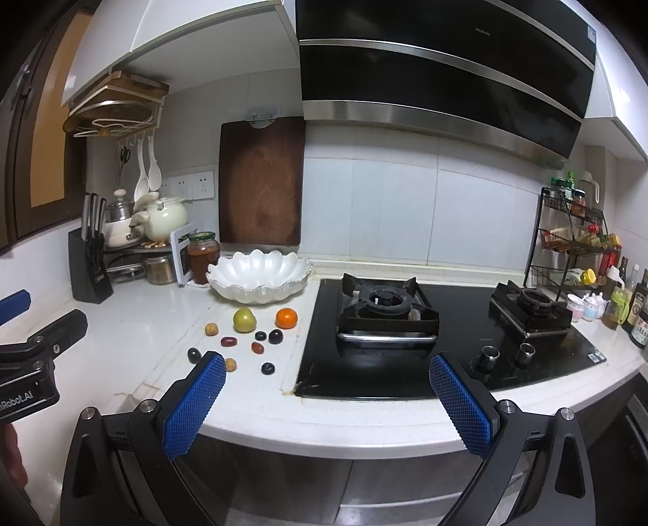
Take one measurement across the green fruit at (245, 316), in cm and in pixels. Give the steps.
True size: about 4.9 cm
Edges: (245, 307), (245, 332)
Size in pixels = 332 - 307 = 25 px
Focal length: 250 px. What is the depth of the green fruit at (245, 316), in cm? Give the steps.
Depth = focal length * true size / size in pixels = 250 * 4.9 / 25 = 49.0 cm
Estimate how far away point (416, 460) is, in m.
0.288
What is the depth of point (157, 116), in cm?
53.3
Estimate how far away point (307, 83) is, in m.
0.472
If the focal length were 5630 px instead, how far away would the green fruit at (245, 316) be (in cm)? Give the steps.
Depth = focal length * true size / size in pixels = 5630 * 4.9 / 25 = 1103.5 cm
